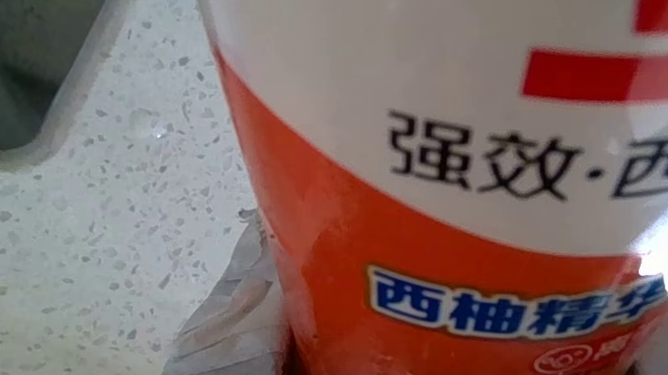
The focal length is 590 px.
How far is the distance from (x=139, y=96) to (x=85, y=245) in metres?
0.06

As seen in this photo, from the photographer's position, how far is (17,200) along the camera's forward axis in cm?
21.4

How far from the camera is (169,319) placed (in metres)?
0.26

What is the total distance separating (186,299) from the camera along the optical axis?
0.853 feet

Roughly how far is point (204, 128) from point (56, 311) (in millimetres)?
90

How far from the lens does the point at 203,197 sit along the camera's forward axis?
253mm

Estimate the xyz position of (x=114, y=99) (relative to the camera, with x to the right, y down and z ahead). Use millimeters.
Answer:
(-79, -32, 224)

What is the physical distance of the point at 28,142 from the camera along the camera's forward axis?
8.63 inches

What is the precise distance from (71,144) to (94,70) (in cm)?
2.7

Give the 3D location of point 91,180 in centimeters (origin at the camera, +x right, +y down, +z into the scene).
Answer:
(-8.9, -0.2, 22.6)

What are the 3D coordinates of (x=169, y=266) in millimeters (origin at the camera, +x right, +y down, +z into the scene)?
(-68, 33, 252)

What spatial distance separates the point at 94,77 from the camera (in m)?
0.22

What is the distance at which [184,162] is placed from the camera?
0.803 ft

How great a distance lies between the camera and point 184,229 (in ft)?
0.83

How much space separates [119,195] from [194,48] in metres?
0.06

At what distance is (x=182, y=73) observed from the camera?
0.772 feet
